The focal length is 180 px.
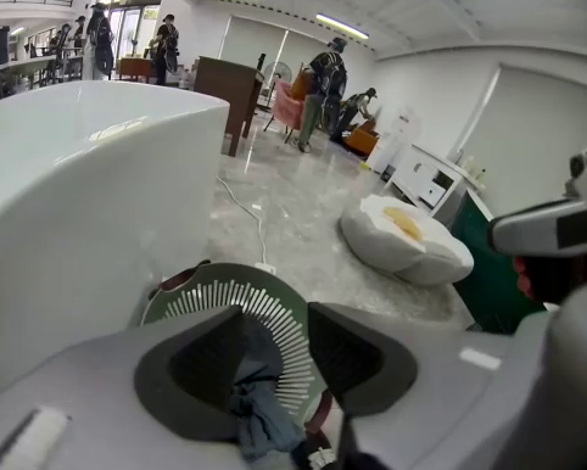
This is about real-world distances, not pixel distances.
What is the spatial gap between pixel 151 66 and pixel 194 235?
4.362 metres

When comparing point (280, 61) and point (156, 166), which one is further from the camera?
point (280, 61)

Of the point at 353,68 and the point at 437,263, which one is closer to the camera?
the point at 437,263

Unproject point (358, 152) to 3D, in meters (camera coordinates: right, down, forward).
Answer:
(1.456, -1.764, 3.720)

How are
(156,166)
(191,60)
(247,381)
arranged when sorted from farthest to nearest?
(191,60) → (247,381) → (156,166)

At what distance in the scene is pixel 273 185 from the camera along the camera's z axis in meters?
1.329

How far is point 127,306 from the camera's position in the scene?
21.3cm

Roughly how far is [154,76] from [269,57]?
2.994 m

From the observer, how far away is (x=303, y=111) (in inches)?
80.47

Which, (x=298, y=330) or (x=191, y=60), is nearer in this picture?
(x=298, y=330)

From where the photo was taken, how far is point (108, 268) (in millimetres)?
158

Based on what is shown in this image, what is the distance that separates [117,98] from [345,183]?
2.025m

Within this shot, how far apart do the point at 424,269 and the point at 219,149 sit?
3.489 feet

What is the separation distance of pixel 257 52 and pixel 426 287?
19.476 ft

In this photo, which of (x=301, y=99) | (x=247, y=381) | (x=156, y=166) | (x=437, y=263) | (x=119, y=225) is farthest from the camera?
(x=301, y=99)

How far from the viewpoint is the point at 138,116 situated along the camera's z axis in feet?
1.259

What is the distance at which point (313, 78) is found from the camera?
1798 millimetres

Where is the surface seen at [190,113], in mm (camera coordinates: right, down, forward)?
(-169, -202, 238)

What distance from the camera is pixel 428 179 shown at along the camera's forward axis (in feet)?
6.159

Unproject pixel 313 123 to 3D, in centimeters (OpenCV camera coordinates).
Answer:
(28.2, -140.2, 209.0)

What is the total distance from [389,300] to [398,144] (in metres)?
3.062

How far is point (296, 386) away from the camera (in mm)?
346

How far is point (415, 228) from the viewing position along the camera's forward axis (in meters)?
1.205
